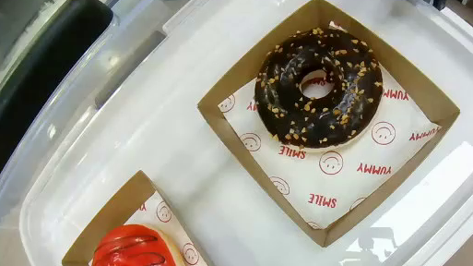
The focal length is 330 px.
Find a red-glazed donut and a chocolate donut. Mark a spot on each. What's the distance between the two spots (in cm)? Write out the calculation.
Red-glazed donut: pixel (136, 252), depth ≈ 23.6 cm
Chocolate donut: pixel (298, 120), depth ≈ 21.9 cm
Difference across the image ≈ 15.4 cm
Depth difference = 23.6 - 21.9 = 1.7 cm
Total distance = √(difference across the image² + depth difference²) = √(15.4² + 1.7²) = 15.5 cm
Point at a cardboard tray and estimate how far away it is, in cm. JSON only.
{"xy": [316, 12], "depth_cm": 23.6}
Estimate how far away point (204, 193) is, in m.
0.26
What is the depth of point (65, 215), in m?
0.30
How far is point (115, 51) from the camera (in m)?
0.27
